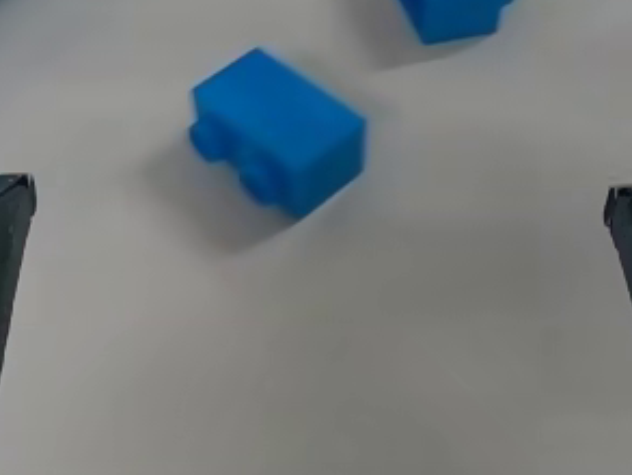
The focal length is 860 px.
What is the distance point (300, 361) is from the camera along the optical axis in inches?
6.08

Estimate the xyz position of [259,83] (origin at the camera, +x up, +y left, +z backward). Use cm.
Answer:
(3.2, 1.2, -17.5)

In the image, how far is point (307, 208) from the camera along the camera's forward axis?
6.82 inches

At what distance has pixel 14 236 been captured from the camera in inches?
3.71

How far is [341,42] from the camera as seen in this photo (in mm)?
209

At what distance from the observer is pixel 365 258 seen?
0.17 meters

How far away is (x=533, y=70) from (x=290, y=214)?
72 mm

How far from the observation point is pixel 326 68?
0.20 metres

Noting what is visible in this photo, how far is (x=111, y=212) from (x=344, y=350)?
0.06m

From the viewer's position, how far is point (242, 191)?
18.0 centimetres

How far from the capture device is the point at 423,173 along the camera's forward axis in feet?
0.60

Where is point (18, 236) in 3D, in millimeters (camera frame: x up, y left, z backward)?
(0, 34, -96)

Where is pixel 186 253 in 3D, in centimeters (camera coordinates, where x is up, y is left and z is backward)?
(-0.3, 2.6, -17.0)

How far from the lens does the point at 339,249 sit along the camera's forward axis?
0.559 ft
